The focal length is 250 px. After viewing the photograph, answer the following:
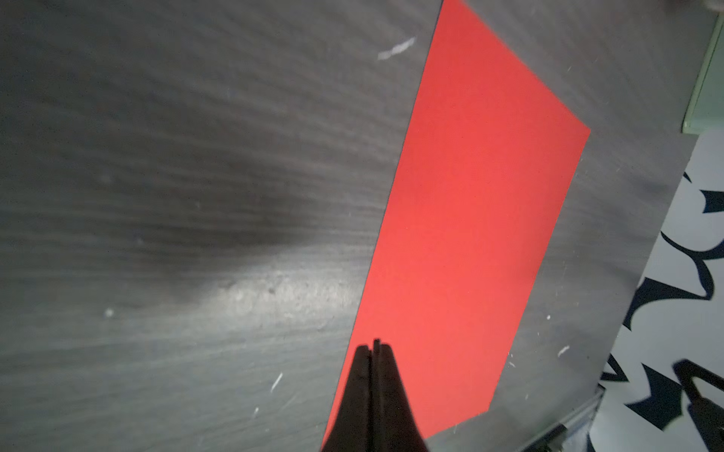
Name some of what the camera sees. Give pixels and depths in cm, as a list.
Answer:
- paper [470, 235]: 19.0 cm

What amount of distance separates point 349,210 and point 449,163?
0.07m

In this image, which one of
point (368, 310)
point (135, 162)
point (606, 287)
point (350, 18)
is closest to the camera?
point (135, 162)

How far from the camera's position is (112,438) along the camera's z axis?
0.342 feet

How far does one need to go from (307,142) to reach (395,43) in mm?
63

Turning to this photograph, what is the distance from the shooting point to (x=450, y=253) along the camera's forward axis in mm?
184

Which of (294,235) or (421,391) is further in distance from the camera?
(421,391)

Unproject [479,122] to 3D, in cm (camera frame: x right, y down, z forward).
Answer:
(7.2, -5.8, 16.6)

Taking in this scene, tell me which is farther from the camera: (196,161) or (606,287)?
(606,287)

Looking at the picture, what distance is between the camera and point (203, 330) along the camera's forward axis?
11.2cm

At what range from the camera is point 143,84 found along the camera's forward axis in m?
0.08

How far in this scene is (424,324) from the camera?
0.19m

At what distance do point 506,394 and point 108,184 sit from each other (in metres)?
0.39

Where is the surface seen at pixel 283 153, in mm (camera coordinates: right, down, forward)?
(-37, -26, 110)

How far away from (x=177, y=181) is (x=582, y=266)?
421 millimetres

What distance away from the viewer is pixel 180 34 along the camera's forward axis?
0.08 meters

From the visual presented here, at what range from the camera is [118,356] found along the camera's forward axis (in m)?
0.10

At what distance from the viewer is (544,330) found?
1.027 ft
